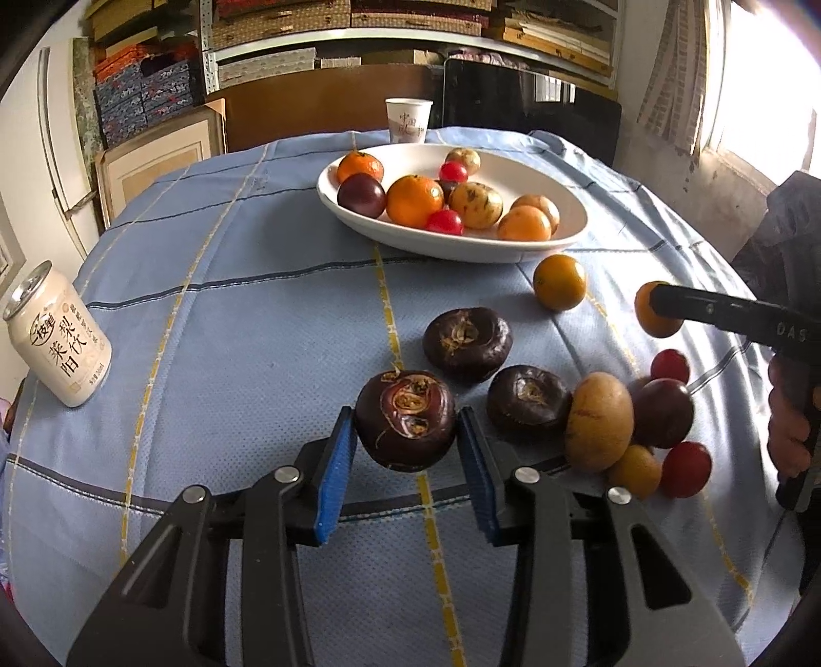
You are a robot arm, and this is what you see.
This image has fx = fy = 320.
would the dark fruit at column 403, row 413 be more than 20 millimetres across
yep
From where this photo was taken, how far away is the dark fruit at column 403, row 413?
Maybe 109 millimetres.
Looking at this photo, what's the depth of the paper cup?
About 380 millimetres.
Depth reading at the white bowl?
Maybe 329 millimetres.
